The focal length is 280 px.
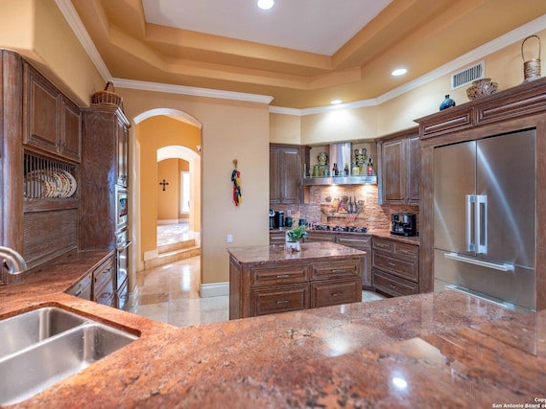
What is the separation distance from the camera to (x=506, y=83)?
9.39 ft

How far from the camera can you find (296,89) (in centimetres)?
411

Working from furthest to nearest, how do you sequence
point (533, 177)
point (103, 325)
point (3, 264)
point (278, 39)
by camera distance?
point (278, 39) → point (533, 177) → point (3, 264) → point (103, 325)

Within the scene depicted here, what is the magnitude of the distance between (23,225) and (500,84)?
443cm

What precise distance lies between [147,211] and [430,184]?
515cm

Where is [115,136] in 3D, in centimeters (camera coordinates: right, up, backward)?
(-166, 72, -290)

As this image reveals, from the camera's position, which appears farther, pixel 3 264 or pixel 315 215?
pixel 315 215

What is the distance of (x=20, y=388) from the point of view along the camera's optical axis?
43.8 inches

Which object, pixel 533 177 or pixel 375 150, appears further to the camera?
pixel 375 150

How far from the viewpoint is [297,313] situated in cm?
122

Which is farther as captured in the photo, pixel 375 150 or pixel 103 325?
pixel 375 150

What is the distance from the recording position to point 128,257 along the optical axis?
3.73 metres

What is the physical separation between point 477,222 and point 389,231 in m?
1.94

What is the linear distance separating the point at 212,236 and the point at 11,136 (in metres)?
2.65

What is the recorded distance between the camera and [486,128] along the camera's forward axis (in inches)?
102

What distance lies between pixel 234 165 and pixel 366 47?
230cm

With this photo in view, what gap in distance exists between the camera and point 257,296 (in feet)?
7.98

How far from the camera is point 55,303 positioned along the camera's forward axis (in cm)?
143

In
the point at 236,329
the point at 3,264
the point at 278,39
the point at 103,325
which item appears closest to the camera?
the point at 236,329

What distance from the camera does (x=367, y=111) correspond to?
474 cm

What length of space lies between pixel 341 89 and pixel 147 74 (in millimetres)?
2725

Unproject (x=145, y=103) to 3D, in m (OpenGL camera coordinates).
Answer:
(-1.77, 1.40, -3.81)

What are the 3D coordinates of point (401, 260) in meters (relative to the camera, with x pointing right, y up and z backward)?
(1.72, -0.75, -3.76)
